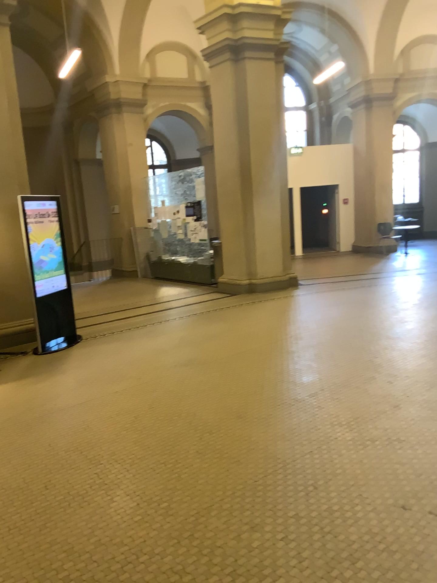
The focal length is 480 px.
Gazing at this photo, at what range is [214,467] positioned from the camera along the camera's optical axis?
2.87 m

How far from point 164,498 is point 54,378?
247 cm

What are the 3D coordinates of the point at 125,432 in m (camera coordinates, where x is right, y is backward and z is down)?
(-0.65, -3.40, 1.04)

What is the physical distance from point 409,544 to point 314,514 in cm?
45

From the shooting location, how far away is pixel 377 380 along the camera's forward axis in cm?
400

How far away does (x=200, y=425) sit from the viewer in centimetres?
344

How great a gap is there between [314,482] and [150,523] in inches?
35.6

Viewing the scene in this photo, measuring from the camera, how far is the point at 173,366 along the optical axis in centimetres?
478

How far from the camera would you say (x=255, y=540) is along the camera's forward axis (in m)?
2.22

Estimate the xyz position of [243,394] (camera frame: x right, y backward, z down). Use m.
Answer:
(0.21, -3.97, 0.90)

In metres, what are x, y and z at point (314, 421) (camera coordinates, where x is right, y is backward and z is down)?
(0.68, -3.37, 0.95)

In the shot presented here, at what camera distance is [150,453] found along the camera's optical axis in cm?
308

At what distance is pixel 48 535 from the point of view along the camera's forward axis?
2357mm

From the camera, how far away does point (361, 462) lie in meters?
2.80

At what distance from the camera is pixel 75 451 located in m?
3.19
